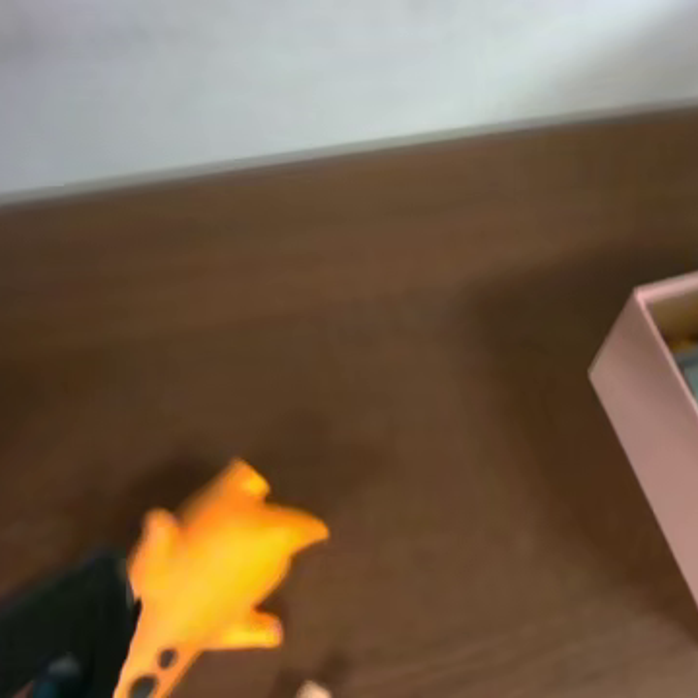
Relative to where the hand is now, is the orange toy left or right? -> left
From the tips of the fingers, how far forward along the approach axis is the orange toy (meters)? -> 0.162
